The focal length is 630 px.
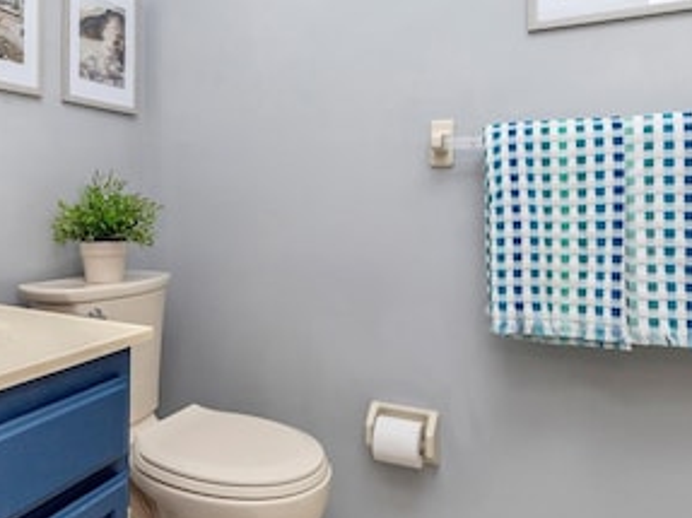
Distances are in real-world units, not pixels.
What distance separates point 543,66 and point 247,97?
0.75 meters

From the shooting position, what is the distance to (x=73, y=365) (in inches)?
35.3

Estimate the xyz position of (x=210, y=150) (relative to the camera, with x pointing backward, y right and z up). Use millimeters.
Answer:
(-1783, -400, 319)

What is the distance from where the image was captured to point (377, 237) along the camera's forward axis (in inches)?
65.2

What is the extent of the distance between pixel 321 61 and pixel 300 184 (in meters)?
0.33

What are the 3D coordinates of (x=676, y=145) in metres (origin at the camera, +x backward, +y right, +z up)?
(-1.35, 0.61, 0.23)

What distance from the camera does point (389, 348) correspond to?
5.49 feet

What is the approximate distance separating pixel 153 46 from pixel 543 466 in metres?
1.51

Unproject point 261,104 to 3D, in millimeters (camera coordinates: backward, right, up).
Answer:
(-1718, -242, 434)

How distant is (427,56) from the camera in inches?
61.8

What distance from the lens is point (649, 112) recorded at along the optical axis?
56.9 inches

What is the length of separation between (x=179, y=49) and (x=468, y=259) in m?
1.01

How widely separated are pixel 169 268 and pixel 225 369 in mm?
338

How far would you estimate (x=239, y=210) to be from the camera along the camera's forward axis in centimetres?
177

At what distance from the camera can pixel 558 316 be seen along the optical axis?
1458 millimetres

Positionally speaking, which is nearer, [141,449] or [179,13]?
[141,449]

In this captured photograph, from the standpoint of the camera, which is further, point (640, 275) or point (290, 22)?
point (290, 22)

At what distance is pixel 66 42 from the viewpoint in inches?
59.3

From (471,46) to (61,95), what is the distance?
1.03m

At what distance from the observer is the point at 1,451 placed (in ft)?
2.53
